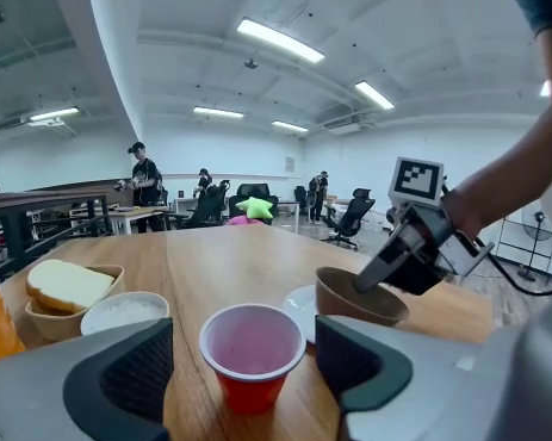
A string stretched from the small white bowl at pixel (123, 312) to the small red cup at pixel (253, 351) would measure 0.168 m.
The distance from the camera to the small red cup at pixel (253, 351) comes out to 0.142 m.
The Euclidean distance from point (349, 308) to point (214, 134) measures 6.171 m.
